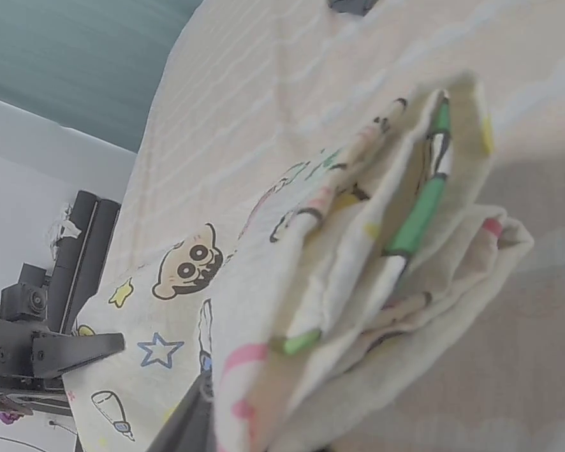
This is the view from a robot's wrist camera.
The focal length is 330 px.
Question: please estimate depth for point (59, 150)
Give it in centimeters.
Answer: 209.4 centimeters.

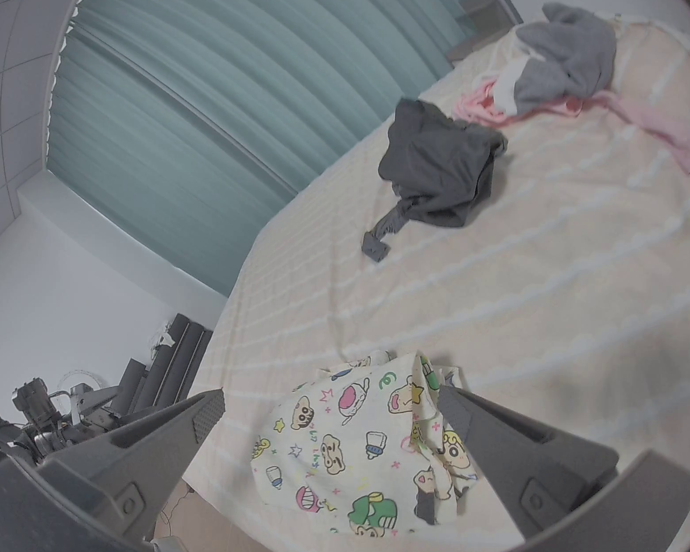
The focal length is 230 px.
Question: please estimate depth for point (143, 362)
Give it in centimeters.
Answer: 165.4 centimeters.

